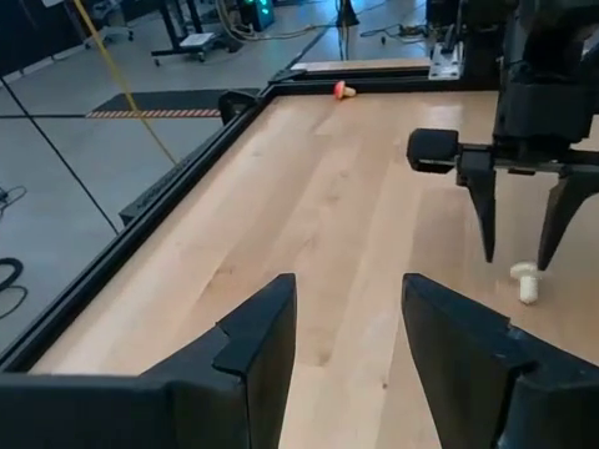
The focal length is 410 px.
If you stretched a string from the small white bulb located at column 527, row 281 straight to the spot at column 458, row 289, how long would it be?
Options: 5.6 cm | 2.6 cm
5.6 cm
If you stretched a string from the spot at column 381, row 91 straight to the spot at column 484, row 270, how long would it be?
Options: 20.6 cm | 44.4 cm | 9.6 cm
44.4 cm
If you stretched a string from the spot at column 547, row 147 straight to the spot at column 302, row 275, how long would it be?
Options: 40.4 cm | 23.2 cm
23.2 cm
